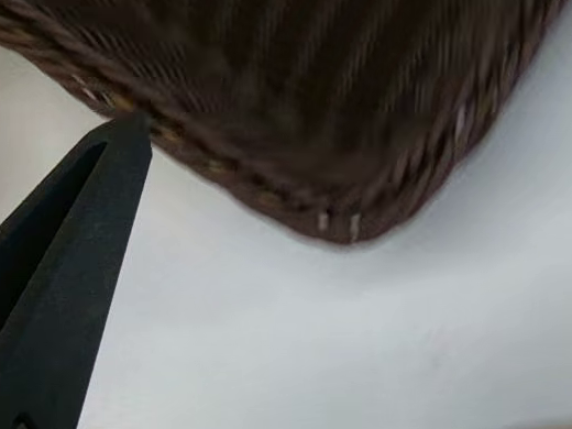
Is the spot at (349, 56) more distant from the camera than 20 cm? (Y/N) Y
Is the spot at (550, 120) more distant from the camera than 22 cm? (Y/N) Y
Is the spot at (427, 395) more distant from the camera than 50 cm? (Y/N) N
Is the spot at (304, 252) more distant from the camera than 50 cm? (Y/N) N
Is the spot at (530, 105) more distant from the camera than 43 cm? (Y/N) N
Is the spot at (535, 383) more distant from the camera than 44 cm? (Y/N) N
